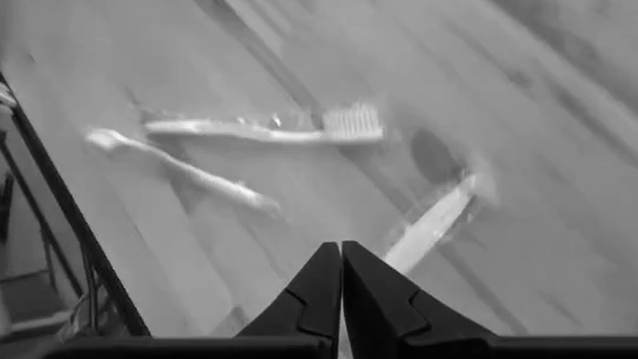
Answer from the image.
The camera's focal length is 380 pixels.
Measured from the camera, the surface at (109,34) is 0.30 meters away.
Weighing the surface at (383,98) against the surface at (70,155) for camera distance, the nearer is the surface at (383,98).
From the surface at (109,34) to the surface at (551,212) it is 0.32 meters.
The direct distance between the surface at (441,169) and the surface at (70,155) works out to 0.32 meters.
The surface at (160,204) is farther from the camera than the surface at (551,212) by 0.12 meters.
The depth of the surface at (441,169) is 0.18 meters.
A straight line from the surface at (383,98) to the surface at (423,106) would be 0.02 meters long.
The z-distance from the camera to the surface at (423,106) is 0.19 meters.
